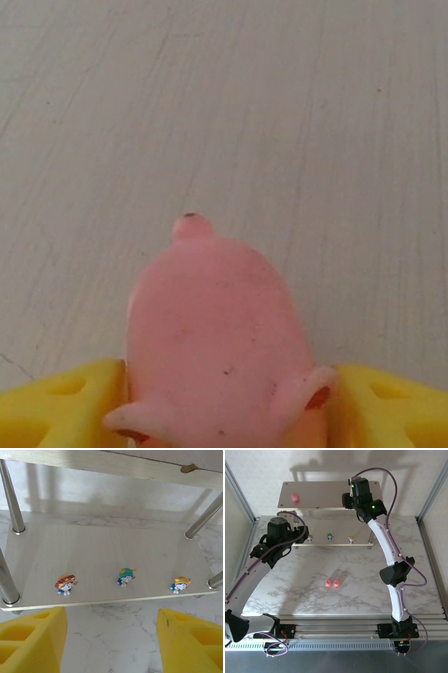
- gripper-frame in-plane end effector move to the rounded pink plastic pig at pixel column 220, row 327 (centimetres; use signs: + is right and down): (0, -2)
